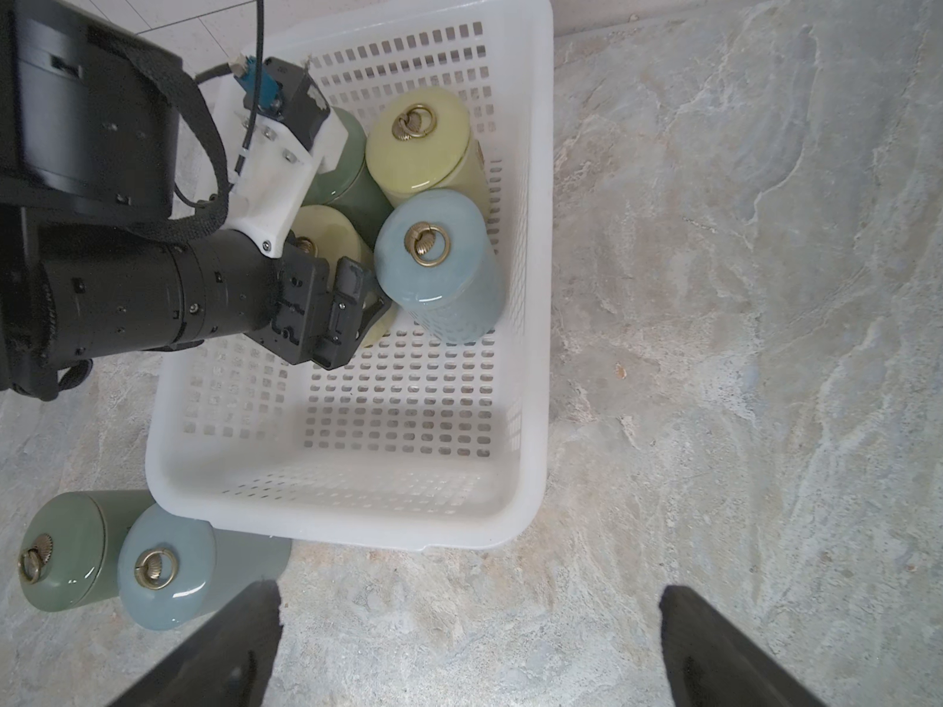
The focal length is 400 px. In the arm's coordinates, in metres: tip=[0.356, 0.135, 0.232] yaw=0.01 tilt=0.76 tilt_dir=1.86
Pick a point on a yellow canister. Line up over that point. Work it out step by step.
Yellow canister: pixel (423, 148)
Spot straight below the gripper: (543, 523)
Gap right in the picture ≈ -0.064 m
Gap up in the picture ≈ 0.235 m
Picture right, in the arm's axes = (cos(yaw), sin(yaw)) = (cos(0.01), sin(0.01)) = (1.000, 0.010)
Picture up, in the arm's axes = (-sin(yaw), cos(yaw)) = (-0.010, 1.000)
Move = gap right · picture right + gap up · picture up = -0.064 · (1.000, 0.010) + 0.235 · (-0.010, 1.000) = (-0.066, 0.234) m
New position = tip + move = (0.356, 0.135) + (-0.066, 0.234) = (0.290, 0.369) m
Length of the move = √((-0.066)² + 0.234²) = 0.243 m
Lined up already (within 0.02 m)? 0.243 ≥ 0.02, so no
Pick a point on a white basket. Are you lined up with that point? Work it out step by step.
White basket: pixel (392, 450)
Spot straight below the gripper: (543, 523)
Gap right in the picture ≈ -0.124 m
Gap up in the picture ≈ 0.051 m
Picture right, in the arm's axes = (cos(yaw), sin(yaw)) = (cos(0.01), sin(0.01)) = (1.000, 0.010)
Picture up, in the arm's axes = (-sin(yaw), cos(yaw)) = (-0.010, 1.000)
Move = gap right · picture right + gap up · picture up = -0.124 · (1.000, 0.010) + 0.051 · (-0.010, 1.000) = (-0.125, 0.050) m
New position = tip + move = (0.356, 0.135) + (-0.125, 0.050) = (0.231, 0.185) m
Length of the move = √((-0.125)² + 0.050²) = 0.135 m
Lined up (within 0.02 m)? 0.135 ≥ 0.02, so no
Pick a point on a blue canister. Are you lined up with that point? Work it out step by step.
Blue canister: pixel (435, 258)
Spot straight below the gripper: (543, 523)
Gap right in the picture ≈ -0.053 m
Gap up in the picture ≈ 0.155 m
Picture right, in the arm's axes = (cos(yaw), sin(yaw)) = (cos(0.01), sin(0.01)) = (1.000, 0.010)
Picture up, in the arm's axes = (-sin(yaw), cos(yaw)) = (-0.010, 1.000)
Move = gap right · picture right + gap up · picture up = -0.053 · (1.000, 0.010) + 0.155 · (-0.010, 1.000) = (-0.055, 0.154) m
New position = tip + move = (0.356, 0.135) + (-0.055, 0.154) = (0.301, 0.289) m
Length of the move = √((-0.055)² + 0.154²) = 0.164 m
Lined up (within 0.02 m)? 0.164 ≥ 0.02, so no
